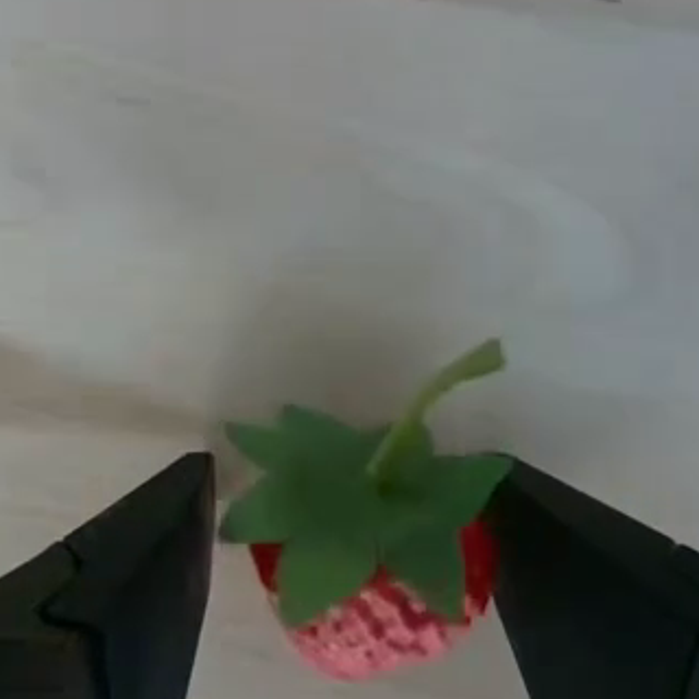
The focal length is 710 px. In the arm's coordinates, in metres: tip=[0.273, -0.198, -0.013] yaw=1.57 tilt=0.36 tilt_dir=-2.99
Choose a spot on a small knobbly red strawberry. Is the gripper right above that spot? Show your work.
Small knobbly red strawberry: pixel (381, 590)
Where the gripper would land: (361, 490)
Gap right in the picture ~ 0.002 m
Gap up in the picture ~ -0.012 m
Picture right, in the arm's axes = (cos(yaw), sin(yaw)) = (cos(1.57), sin(1.57)) = (0.001, 1.000)
Picture up, in the arm's axes = (-sin(yaw), cos(yaw)) = (-1.000, 0.001)
Move = gap right * picture right + gap up * picture up = 0.002 * (0.001, 1.000) + (-0.012) * (-1.000, 0.001) = (0.012, 0.002) m
New position = tip + move = (0.273, -0.198) + (0.012, 0.002) = (0.285, -0.196) m
Distance to move = sqrt(0.012**2 + 0.002**2) = 0.012 m
Lined up (within 0.02 m)? 0.012 < 0.02, so yes
